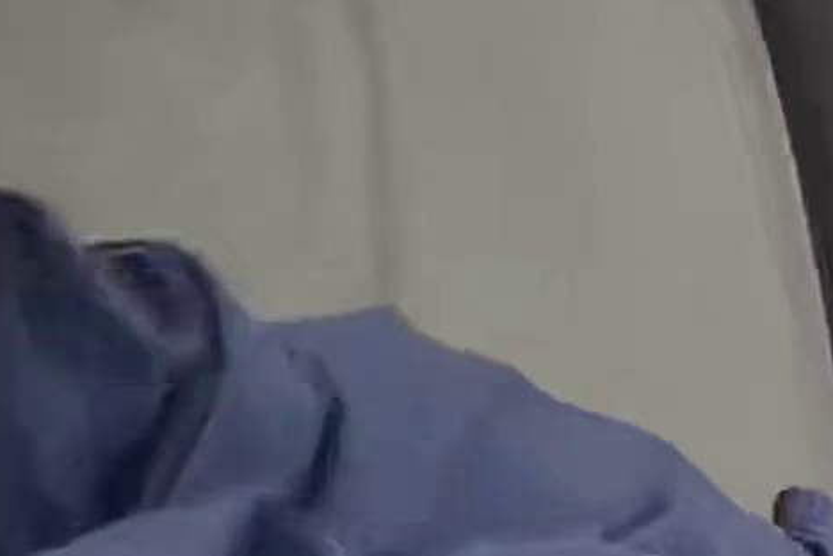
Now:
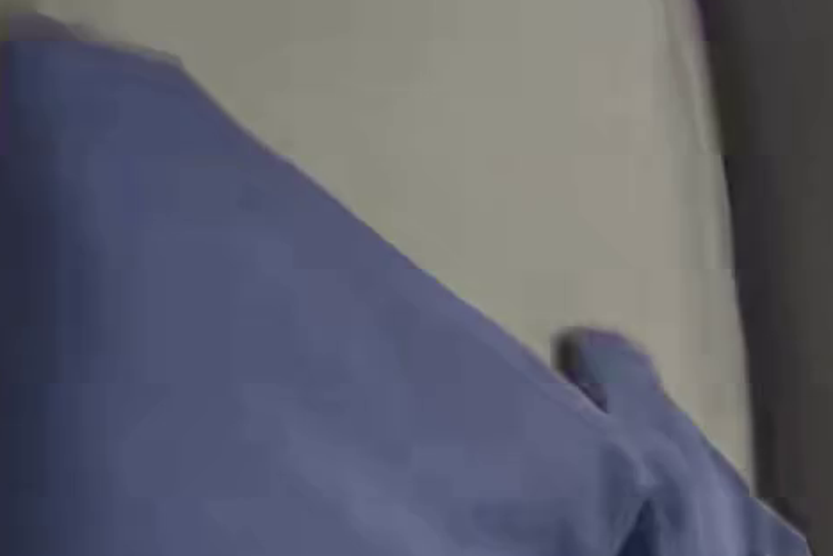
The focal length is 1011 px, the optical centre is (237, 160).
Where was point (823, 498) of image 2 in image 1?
out of view
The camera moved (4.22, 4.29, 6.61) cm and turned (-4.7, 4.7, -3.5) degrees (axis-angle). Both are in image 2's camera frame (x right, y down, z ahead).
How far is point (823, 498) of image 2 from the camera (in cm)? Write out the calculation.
Same point in image 1: out of view, so can't triangulate
Depth ~ 78.2 cm
